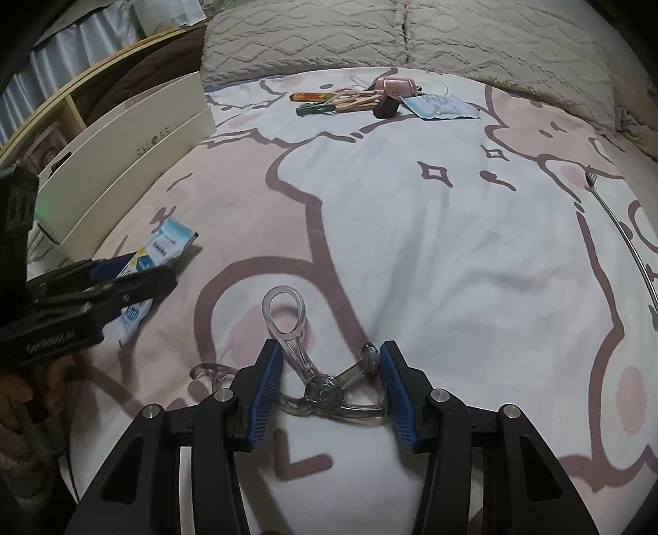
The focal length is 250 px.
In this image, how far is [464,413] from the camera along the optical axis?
63 millimetres

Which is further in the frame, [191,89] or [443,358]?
[191,89]

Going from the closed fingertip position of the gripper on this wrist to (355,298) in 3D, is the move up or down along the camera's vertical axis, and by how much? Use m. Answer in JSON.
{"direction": "up", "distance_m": 0.029}

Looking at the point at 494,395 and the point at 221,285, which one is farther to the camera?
the point at 221,285

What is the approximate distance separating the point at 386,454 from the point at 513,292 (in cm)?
10.6

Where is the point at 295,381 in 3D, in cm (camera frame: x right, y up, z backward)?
(-1.6, -4.4, -10.8)

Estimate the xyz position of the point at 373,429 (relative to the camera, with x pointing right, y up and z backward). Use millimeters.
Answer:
(17, -59, -90)

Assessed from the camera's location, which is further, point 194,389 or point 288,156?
point 288,156

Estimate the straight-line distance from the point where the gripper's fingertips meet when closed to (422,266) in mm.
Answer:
67

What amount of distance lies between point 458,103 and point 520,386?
35.2 centimetres

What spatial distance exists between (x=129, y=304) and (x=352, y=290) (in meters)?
0.130

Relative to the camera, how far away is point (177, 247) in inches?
6.10

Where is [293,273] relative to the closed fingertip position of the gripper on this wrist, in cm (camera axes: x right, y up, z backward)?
(-2.2, 4.2, -1.1)

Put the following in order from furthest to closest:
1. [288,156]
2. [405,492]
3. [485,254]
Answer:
[288,156]
[485,254]
[405,492]

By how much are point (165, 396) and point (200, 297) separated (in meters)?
0.063

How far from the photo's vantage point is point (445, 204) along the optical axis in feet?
0.511

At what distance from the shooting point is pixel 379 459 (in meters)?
0.082

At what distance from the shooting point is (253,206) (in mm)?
180

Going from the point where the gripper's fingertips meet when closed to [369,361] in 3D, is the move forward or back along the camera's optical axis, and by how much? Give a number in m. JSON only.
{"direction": "back", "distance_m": 0.023}

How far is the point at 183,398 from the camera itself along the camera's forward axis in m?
0.104

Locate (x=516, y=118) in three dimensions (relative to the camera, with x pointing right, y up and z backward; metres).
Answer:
(0.277, 0.247, -0.242)

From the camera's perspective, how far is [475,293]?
0.389 ft

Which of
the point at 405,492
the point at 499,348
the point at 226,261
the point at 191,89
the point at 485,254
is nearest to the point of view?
the point at 405,492

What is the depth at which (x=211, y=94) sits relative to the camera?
433 millimetres

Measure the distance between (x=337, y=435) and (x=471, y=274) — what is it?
0.106m

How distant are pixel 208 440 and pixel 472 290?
13.3 cm

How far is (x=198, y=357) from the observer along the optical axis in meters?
0.118
